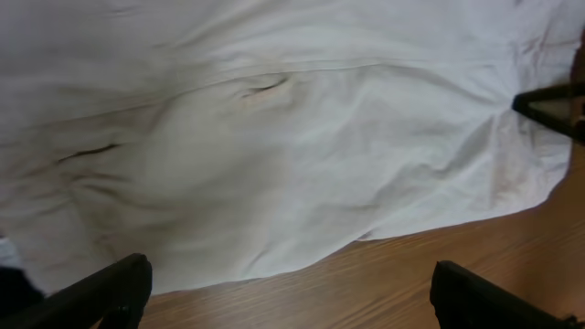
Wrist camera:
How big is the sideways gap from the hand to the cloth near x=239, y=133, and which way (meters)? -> 0.047 m left
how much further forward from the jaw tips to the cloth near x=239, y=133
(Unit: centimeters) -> approximately 17.0 cm
